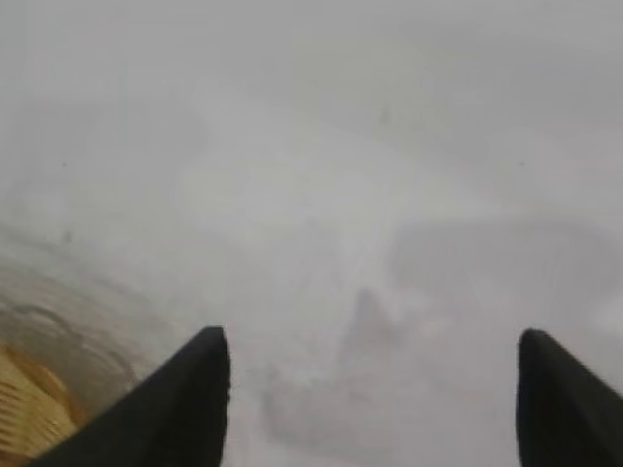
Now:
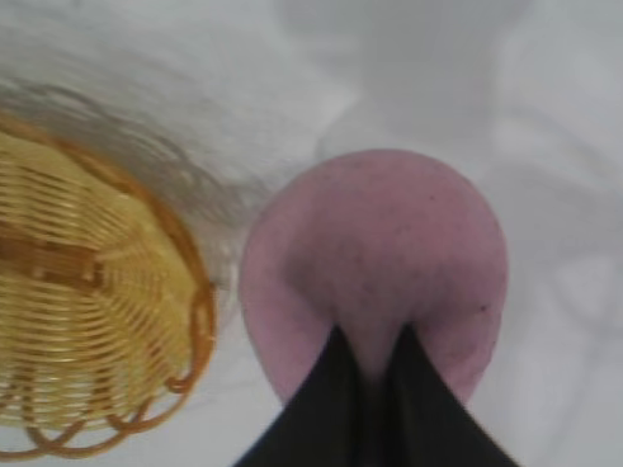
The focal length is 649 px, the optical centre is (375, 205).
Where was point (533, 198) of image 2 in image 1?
[449, 420]
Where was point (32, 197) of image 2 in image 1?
out of view
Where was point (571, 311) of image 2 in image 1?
out of view
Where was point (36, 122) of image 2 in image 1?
[13, 337]
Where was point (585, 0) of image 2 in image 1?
[483, 232]
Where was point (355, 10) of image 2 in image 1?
[286, 241]
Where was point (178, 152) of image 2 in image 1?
[124, 367]
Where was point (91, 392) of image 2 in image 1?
out of view
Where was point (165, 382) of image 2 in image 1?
out of view
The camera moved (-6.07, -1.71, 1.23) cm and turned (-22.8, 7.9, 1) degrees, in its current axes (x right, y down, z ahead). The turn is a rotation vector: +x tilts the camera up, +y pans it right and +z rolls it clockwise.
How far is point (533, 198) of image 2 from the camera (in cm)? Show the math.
Match in image 1: (449, 420)
Lens distortion: small
Without the rotation = (449, 420) rotated by (22.8, -7.9, -1) degrees = (358, 153)
Parallax in x = 358 - 533 = -175 px
Pixels from centre = 358 - 375 = -17 px
Depth = (focal length * move right - pixels from centre * move ahead) / parallax = (649 * (-6.07) - (-17) * 1.23) / (-175) = (-3939.43 - (-20.91)) / (-175) = -3918.52 / (-175) = 22.4 cm
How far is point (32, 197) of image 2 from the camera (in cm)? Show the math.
Match in image 1: out of view, so can't triangulate
Depth by eye ~ 22.3 cm
